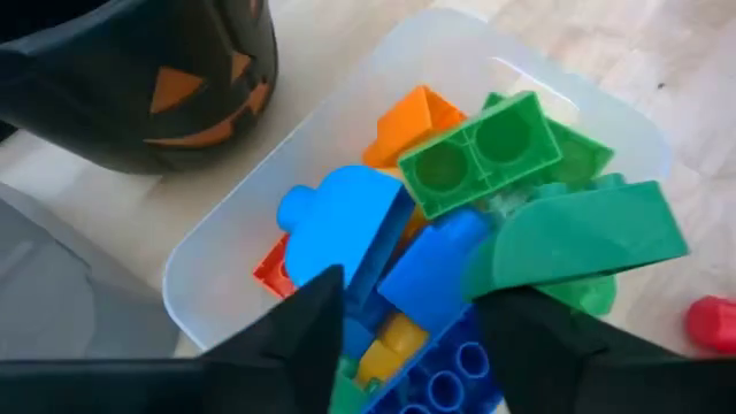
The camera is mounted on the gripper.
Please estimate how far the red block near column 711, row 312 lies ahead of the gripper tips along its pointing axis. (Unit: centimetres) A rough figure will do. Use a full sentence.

The along-axis distance from the fingertips to the red block near column 711, row 312 works out to 7 centimetres.

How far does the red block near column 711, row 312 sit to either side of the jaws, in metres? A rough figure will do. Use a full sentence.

To line the gripper up with the red block near column 711, row 312, it needs to move 0.17 metres right.

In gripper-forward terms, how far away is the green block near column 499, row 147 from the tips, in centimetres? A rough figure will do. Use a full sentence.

Moving straight along its axis, the tool tip reaches the level of the green block near column 499, row 147 after 6 centimetres.

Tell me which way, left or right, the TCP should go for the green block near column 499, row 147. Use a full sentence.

To center on the green block near column 499, row 147, the arm must translate right.

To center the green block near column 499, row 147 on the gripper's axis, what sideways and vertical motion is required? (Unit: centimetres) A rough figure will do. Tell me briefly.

Go 4 centimetres right and 3 centimetres up.

